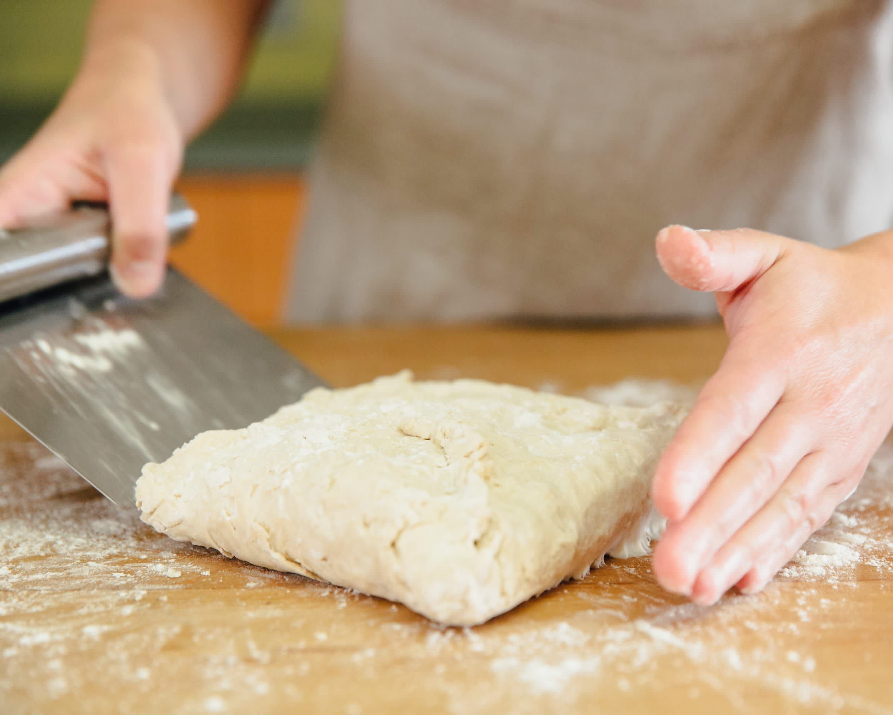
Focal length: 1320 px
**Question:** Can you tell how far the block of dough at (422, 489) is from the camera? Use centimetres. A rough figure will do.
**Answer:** 45 centimetres

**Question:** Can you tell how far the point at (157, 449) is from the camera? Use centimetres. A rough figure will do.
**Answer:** 53 centimetres

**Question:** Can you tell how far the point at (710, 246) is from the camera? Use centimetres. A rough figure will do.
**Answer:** 46 centimetres

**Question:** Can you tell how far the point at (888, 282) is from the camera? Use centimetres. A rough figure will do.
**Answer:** 49 centimetres

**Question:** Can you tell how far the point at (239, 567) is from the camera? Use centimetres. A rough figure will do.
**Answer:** 49 centimetres

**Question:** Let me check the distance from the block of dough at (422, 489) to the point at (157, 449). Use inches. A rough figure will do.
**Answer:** 5 inches

